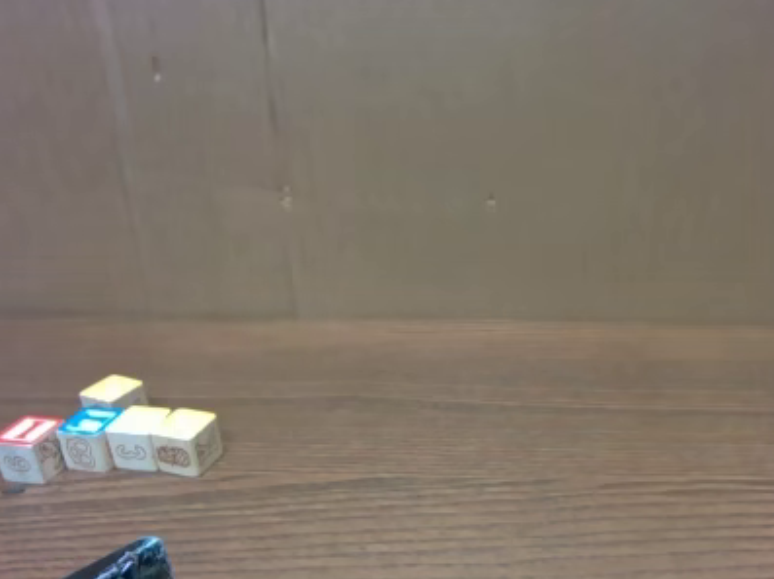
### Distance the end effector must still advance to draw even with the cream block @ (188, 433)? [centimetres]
26.4

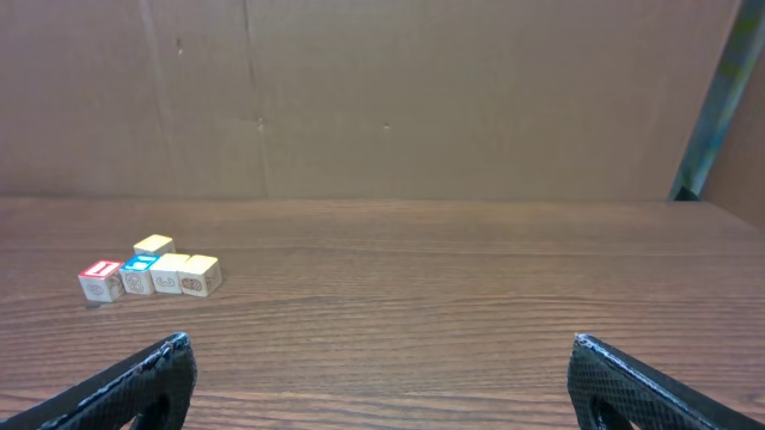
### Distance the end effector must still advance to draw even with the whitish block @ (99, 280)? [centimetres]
24.8

